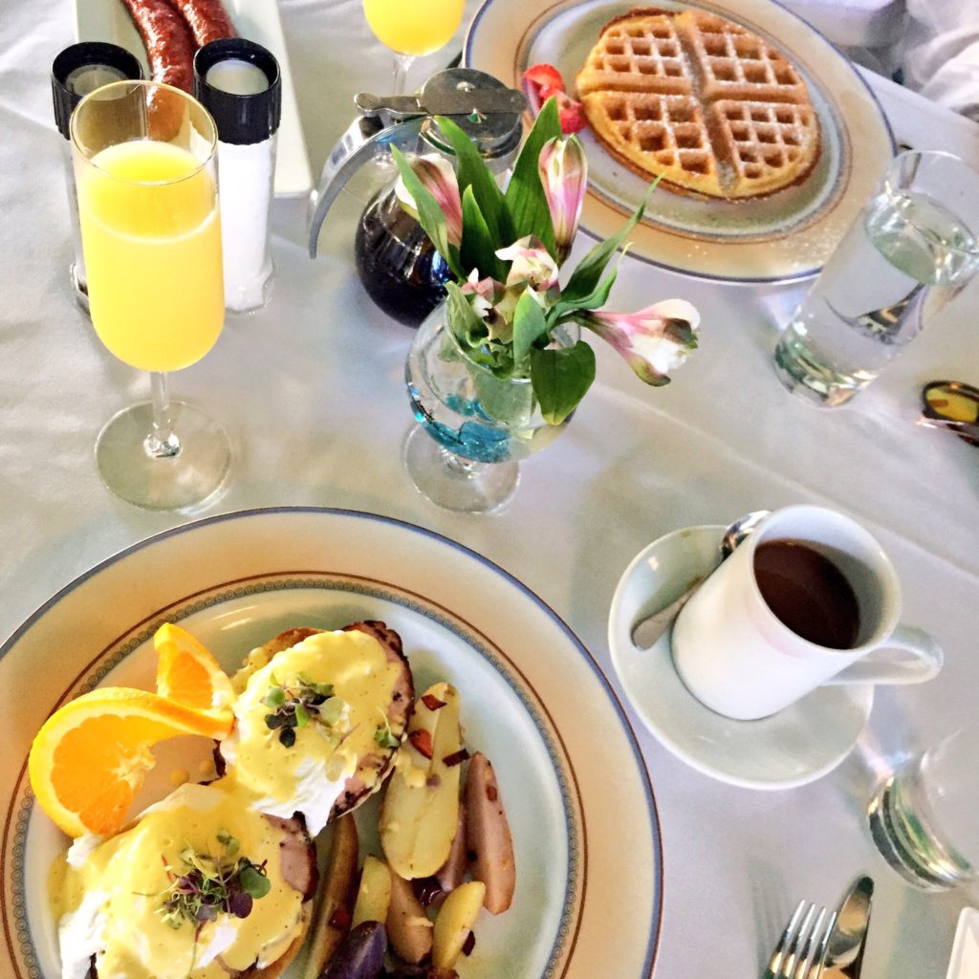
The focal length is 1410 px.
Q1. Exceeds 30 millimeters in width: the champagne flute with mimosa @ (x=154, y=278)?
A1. Yes

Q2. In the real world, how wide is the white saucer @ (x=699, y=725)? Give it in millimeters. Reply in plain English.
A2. Width-wise, the white saucer @ (x=699, y=725) comes in at 139 millimeters.

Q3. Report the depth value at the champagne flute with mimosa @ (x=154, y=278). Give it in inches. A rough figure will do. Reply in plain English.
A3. From where the picture was taken, the champagne flute with mimosa @ (x=154, y=278) is about 26 inches away.

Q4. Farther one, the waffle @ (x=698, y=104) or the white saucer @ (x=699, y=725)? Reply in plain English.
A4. Given the waffle @ (x=698, y=104) and the white saucer @ (x=699, y=725), the farther one from the lens is the waffle.

